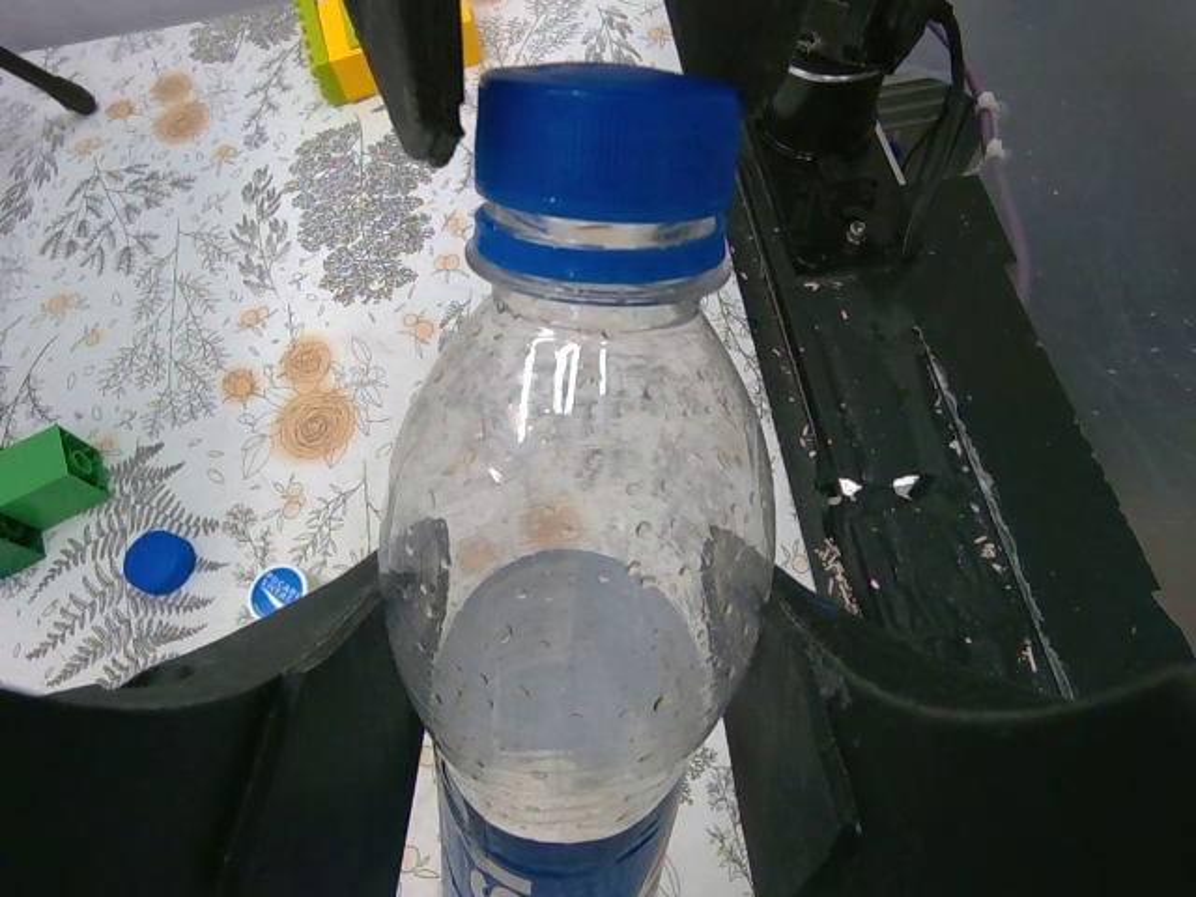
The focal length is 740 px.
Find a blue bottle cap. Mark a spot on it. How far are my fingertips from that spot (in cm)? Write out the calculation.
Where the fingertips would meet: at (576, 544), depth ≈ 14.9 cm
Blue bottle cap: at (275, 589), depth ≈ 33.4 cm
Forward = object depth - fingertip depth = 33.4 - 14.9 = 18.5 cm
Right of the fingertips ≈ -13.9 cm
Down from the fingertips ≈ 4.3 cm
Distance = sqrt(forward^2 + right^2 + down^2) = sqrt(18.5^2 + (-13.9)^2 + 4.3^2) = 23.5 cm
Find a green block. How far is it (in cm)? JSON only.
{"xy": [51, 475], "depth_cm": 35.3}
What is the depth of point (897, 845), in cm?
6.2
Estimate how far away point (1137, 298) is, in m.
0.373
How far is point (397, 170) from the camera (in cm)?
46.3
